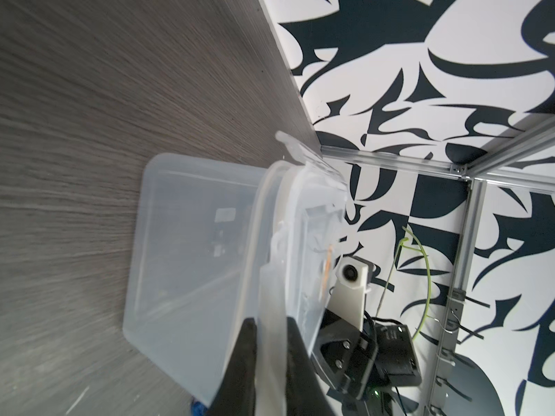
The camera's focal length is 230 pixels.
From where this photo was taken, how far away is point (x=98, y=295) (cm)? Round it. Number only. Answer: 14
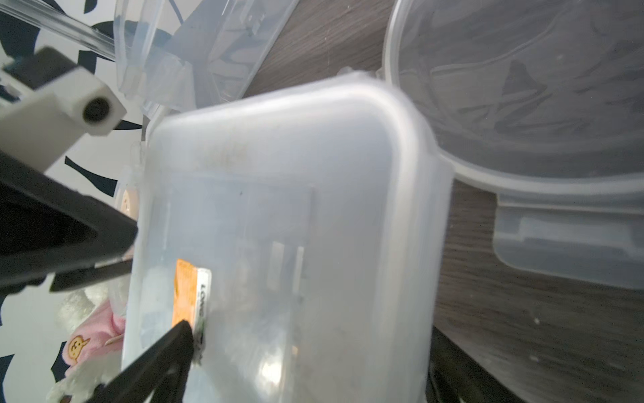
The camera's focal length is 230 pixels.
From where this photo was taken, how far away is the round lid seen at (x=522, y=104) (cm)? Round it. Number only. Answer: 10
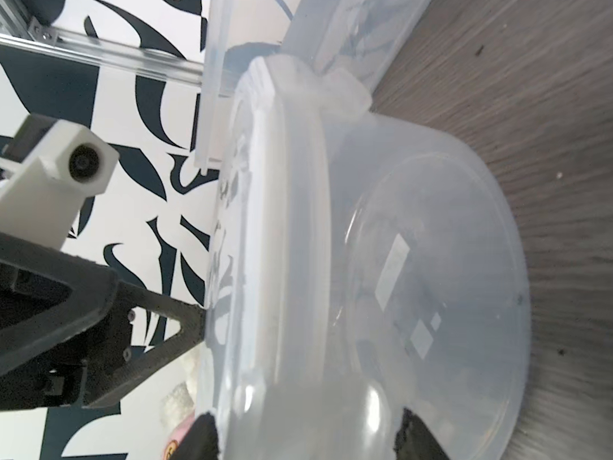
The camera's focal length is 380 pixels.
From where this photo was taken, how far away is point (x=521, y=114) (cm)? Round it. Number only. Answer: 12
